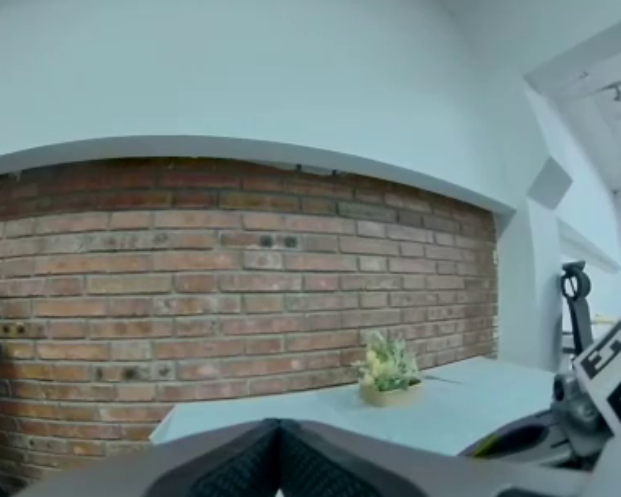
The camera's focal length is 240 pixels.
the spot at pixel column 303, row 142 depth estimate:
25 inches
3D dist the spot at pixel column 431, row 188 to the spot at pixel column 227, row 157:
28 inches
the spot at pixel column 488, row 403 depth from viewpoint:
20 inches
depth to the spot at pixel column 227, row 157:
26 inches
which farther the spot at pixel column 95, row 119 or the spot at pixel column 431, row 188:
The spot at pixel column 431, row 188
